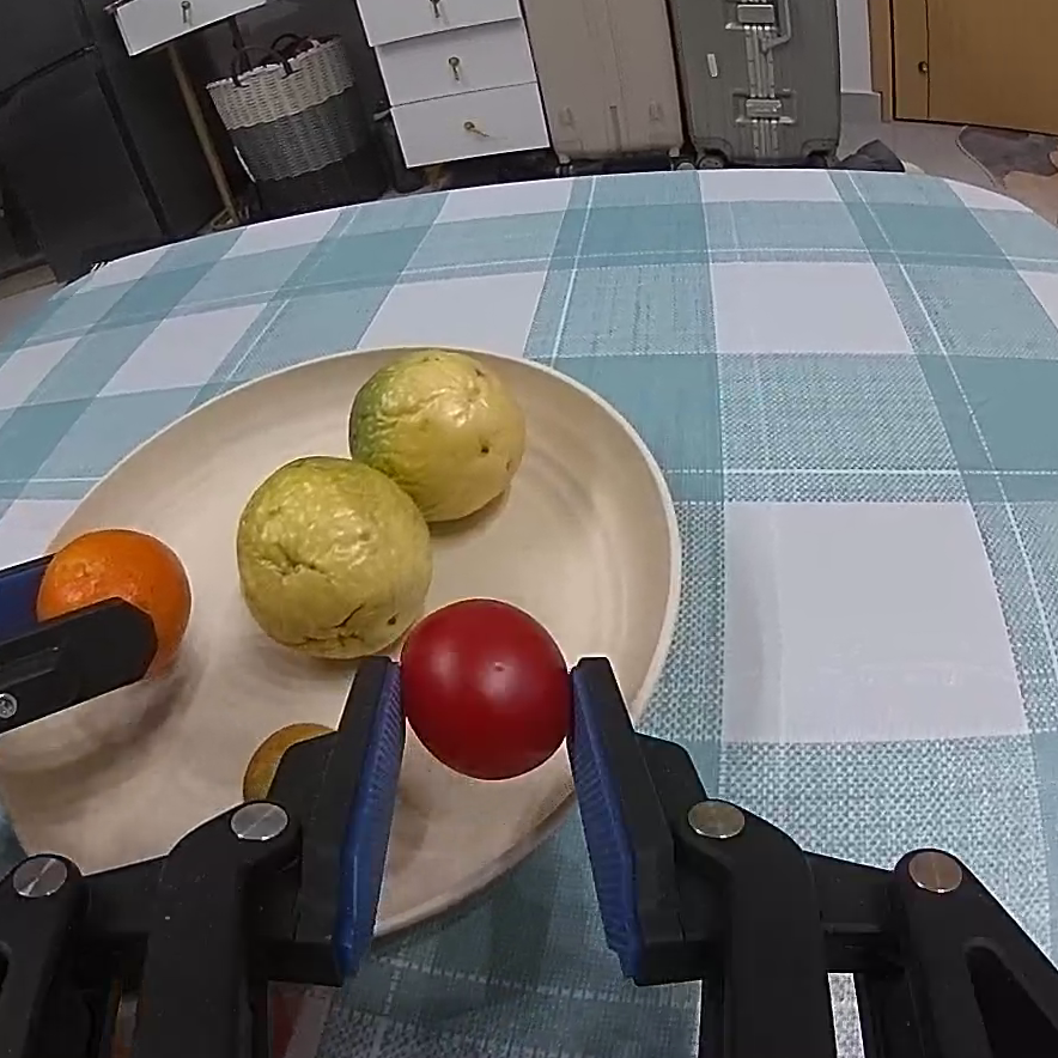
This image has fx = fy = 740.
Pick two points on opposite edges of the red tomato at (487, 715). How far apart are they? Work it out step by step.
Actual span ≈ 3.1 cm
Opposite edges: (481, 599), (491, 781)
Span in pixels = √((491 - 481)² + (781 - 599)²) = 182 px
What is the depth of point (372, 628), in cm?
16.6
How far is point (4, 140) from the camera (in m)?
1.637
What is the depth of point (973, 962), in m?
0.051
